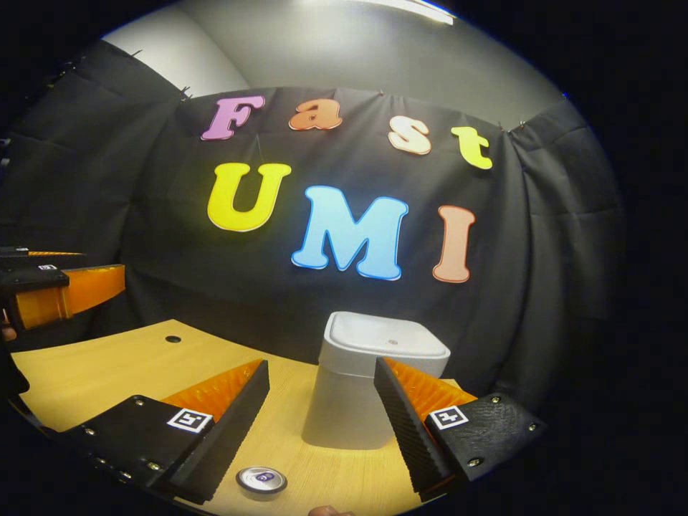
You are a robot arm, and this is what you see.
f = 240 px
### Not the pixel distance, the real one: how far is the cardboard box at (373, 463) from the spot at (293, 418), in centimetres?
I can't see the cardboard box here.

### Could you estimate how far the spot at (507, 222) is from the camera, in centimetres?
70.3 centimetres

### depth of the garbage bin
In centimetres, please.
27.1 centimetres

